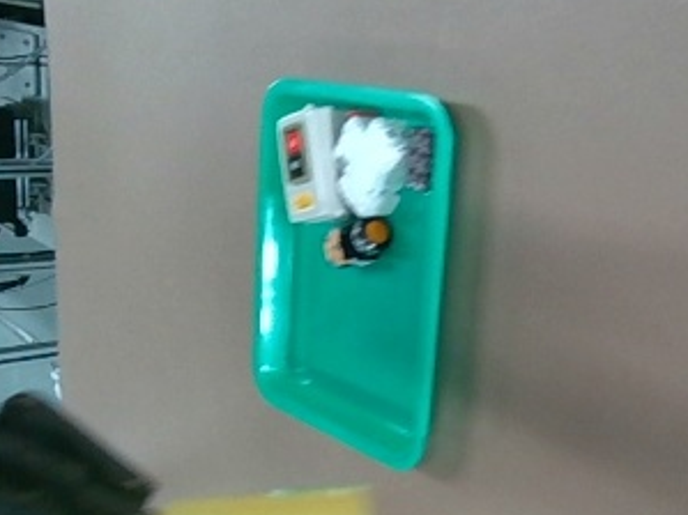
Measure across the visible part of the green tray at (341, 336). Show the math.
Physical size ≈ 33.2 cm
Edge pixels: (339, 438), (361, 85)
Size in pixels = sqrt((361 - 339)^2 + (438 - 85)^2) = 354 px
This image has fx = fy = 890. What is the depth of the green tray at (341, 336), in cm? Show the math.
Distance = focal length * physical size / size in pixels = 890 * 33.2 / 354 = 83.5 cm
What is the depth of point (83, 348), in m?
1.347
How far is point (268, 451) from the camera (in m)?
1.028
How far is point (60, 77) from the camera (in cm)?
125.5
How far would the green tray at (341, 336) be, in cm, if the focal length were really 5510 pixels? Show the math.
Distance = focal length * physical size / size in pixels = 5510 * 33.2 / 354 = 516.8 cm
